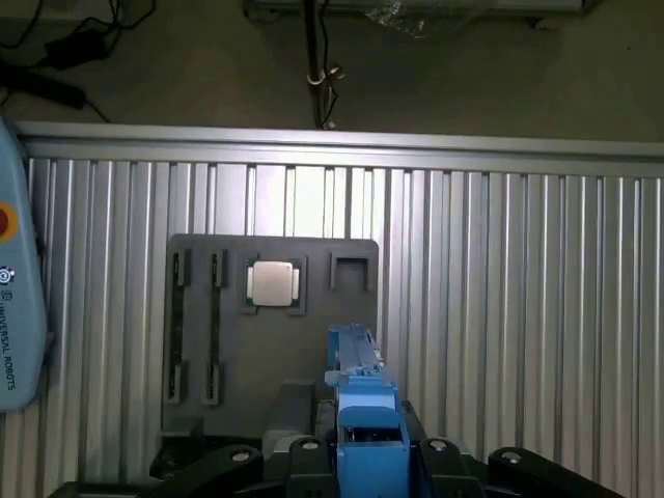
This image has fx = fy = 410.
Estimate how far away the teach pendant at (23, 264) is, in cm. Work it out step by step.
Actual size ≈ 22.0 cm
Edge pixels: (23, 166), (23, 407)
Size in pixels = 407 - 166 = 241 px
Distance = focal length * actual size / size in pixels = 410 * 22.0 / 241 = 37.4 cm
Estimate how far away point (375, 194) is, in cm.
41.4
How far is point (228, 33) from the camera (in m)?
1.251
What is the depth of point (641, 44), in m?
1.281
